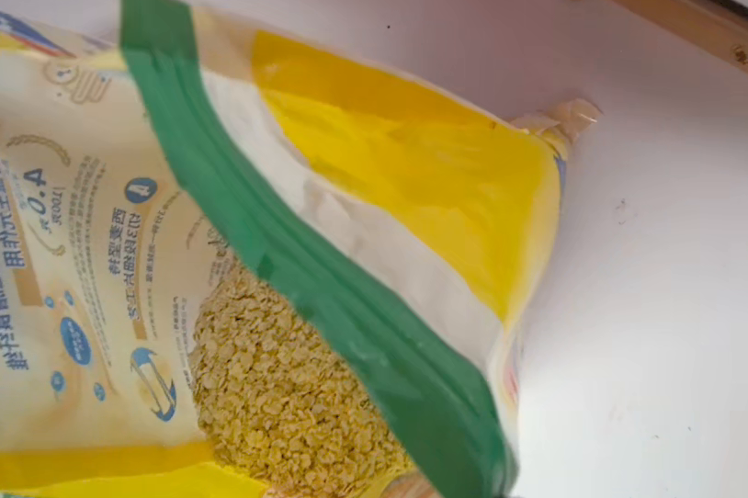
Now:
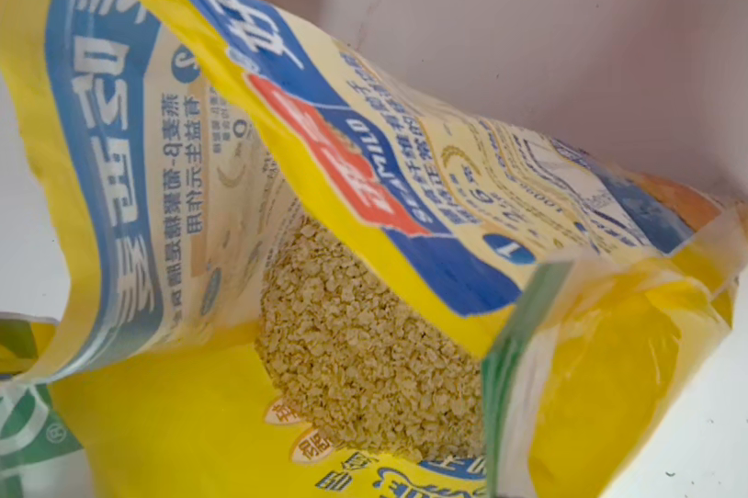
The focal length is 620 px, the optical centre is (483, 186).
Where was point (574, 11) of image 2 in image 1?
[468, 80]
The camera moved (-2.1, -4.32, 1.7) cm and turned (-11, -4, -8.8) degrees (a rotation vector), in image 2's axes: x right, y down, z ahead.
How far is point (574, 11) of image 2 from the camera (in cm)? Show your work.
Same point in image 1: (468, 80)
Lens distortion: small, but non-square pixels can throw off triangulation
Estimated depth ≈ 37.7 cm
